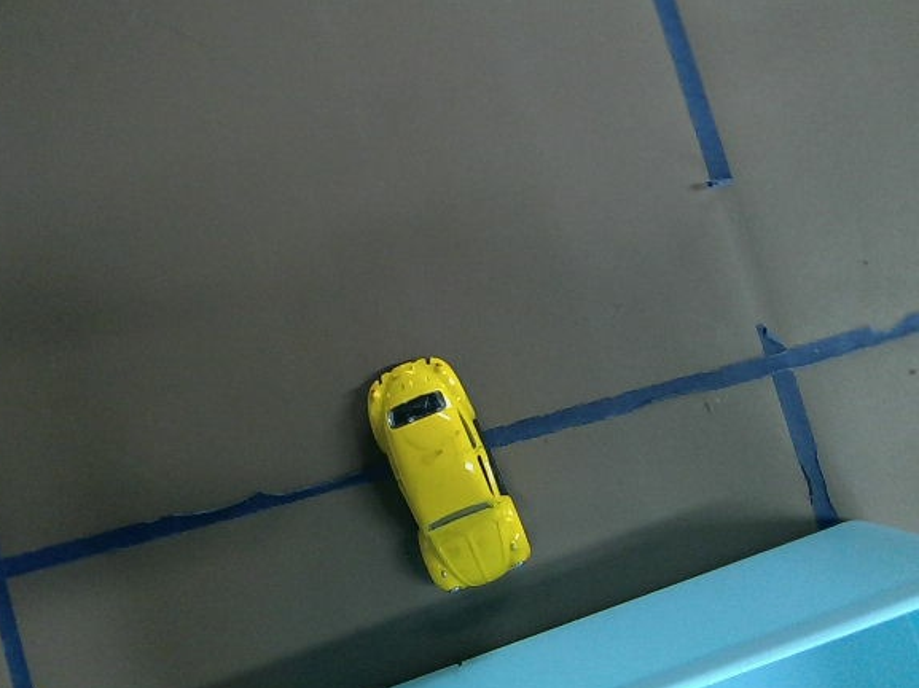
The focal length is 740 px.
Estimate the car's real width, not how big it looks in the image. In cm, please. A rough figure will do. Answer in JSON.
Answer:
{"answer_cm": 4}
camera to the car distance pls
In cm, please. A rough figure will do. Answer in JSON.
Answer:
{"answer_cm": 32}
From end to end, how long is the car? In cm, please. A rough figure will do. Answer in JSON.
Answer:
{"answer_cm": 11}
